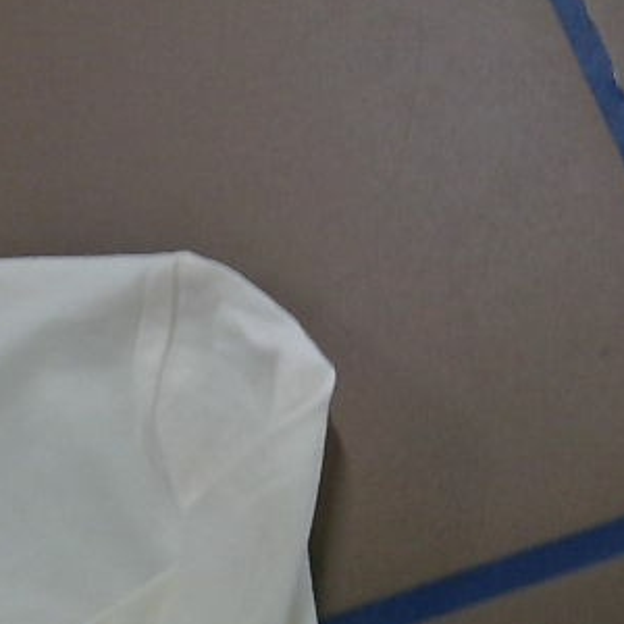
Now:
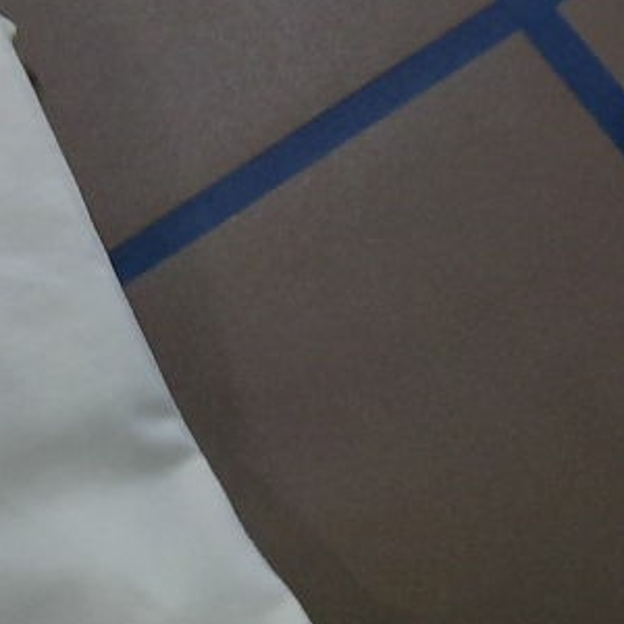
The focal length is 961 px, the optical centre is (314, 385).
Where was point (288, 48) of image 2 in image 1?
[568, 458]
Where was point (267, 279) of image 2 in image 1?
out of view
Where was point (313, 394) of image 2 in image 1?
out of view
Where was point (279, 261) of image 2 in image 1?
out of view
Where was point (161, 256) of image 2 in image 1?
[422, 616]
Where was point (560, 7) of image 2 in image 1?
out of view
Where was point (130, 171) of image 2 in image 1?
[410, 530]
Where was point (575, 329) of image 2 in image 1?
out of view
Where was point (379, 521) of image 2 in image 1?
out of view
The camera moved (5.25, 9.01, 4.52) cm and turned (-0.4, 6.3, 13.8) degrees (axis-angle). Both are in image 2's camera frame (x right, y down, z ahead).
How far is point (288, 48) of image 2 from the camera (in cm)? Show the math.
Same point in image 1: (568, 458)
Lens distortion: small
With the camera's turn undone = (568, 458) rotated by (0.4, -6.3, -13.8) degrees = (468, 401)
Disparity in y = 401 - 48 = 353 px
Pixels from centre = 401 - 385 = 16 px
Depth = (focal length * move down - pixels from centre * move ahead) / disparity = (961 * 9.01 - 16 * 4.52) / 353 = (8658.61 - 72.32) / 353 = 8586.29 / 353 = 24.3 cm
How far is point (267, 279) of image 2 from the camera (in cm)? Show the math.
Same point in image 1: out of view, so can't triangulate
Estimated depth ≈ 22.8 cm
